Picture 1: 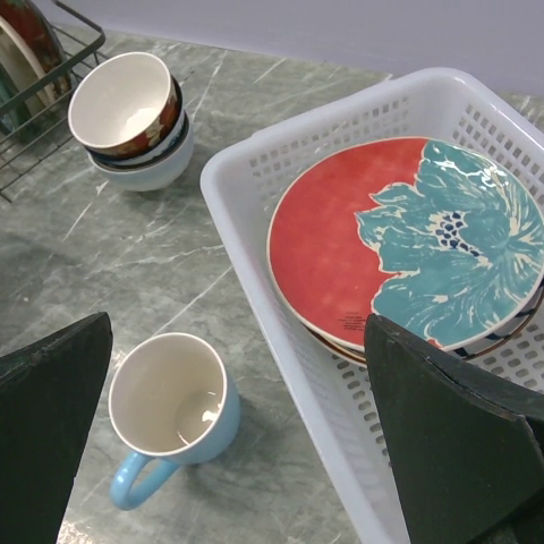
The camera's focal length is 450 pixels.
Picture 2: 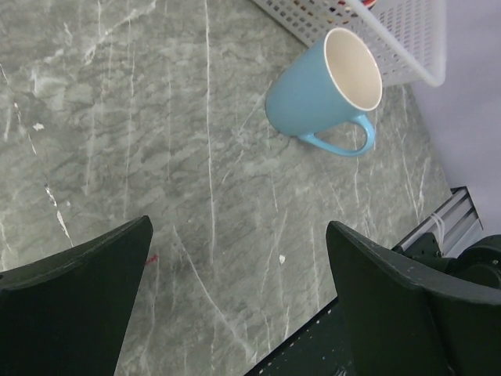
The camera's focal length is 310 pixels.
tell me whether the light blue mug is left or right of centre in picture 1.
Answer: left
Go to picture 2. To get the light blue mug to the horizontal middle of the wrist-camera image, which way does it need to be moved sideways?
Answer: left
